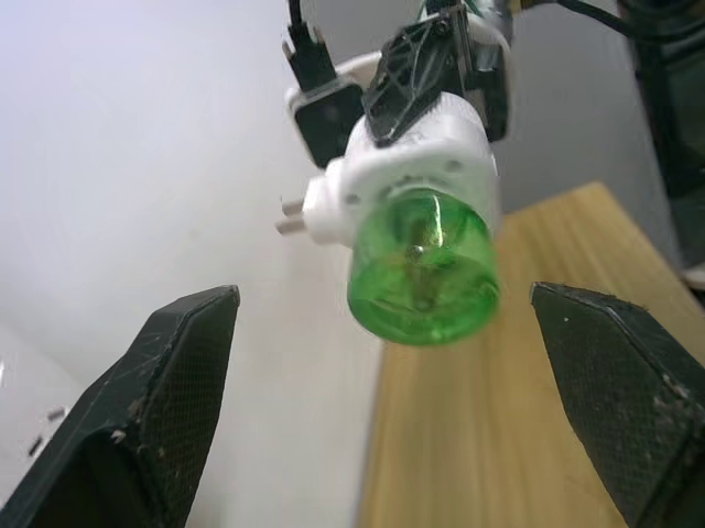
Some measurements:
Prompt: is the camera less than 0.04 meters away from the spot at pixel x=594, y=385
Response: no

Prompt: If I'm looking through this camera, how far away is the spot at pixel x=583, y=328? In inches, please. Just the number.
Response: 3.2

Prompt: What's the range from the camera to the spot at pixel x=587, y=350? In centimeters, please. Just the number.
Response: 8.1

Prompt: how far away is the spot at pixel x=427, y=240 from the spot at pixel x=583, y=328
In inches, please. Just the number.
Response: 2.2

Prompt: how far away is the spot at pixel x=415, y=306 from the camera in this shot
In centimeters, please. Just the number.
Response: 14.0

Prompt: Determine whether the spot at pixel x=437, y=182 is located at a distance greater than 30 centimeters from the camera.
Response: no

